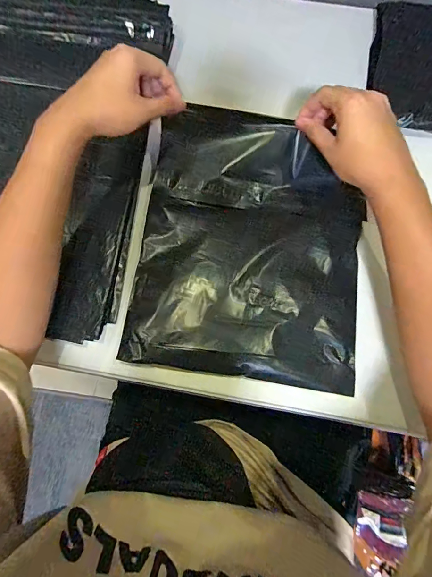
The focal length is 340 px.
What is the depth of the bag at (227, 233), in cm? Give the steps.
Endpoints: (271, 117), (232, 377)
Actual size ≈ 31.7 cm
Size in pixels = √((271 − 232)² + (377 − 117)²) = 263 px
Depth = focal length × actual size ÷ size in pixels = 340 × 31.7 ÷ 263 = 41.0 cm
